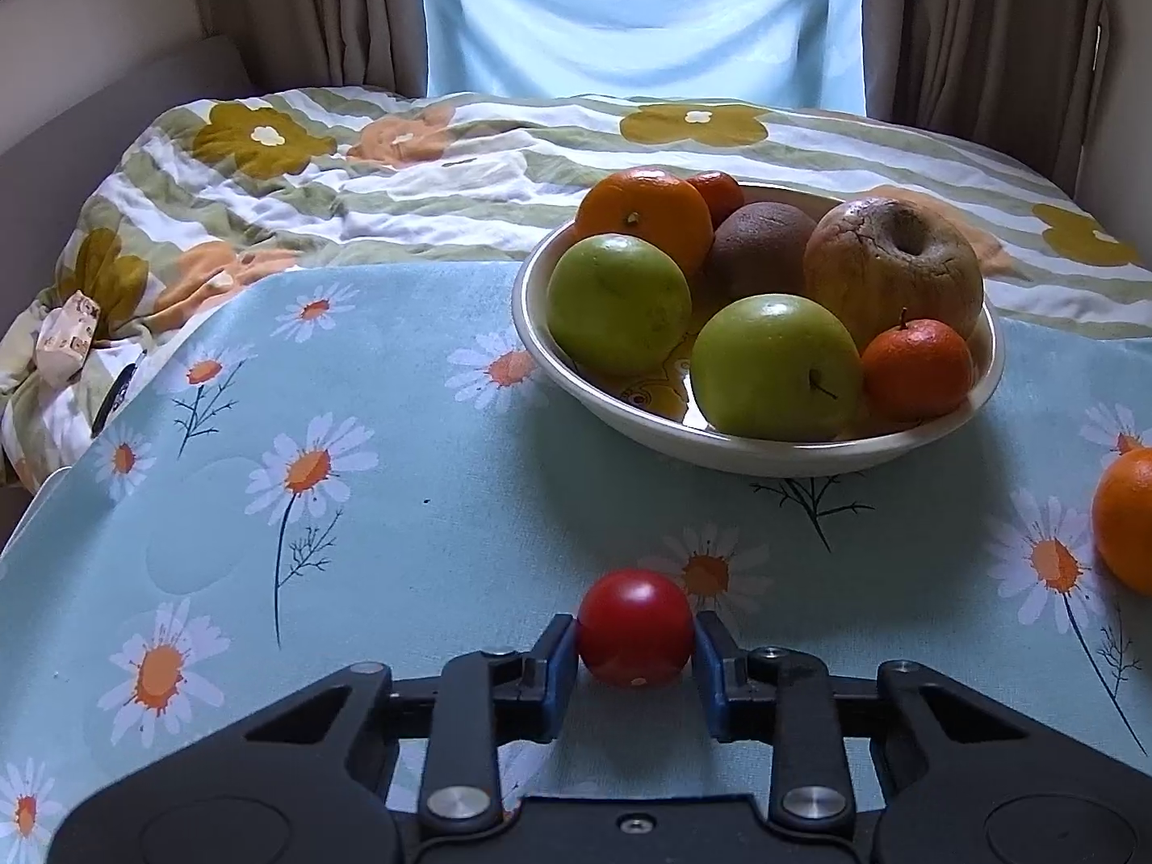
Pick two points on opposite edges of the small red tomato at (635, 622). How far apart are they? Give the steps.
True span: about 3.0 cm
Edge pixels: (635, 568), (635, 686)
Apparent span = 686 - 568 = 118 px
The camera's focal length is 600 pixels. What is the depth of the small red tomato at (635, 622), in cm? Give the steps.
Distance from the camera = focal length * true span / apparent span = 600 * 3.0 / 118 = 15.3 cm
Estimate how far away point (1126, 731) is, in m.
0.14
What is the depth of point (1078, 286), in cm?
60.3
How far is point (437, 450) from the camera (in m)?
0.22
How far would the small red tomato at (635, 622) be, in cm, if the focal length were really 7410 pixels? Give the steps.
Distance from the camera = focal length * true span / apparent span = 7410 * 3.0 / 118 = 188.4 cm
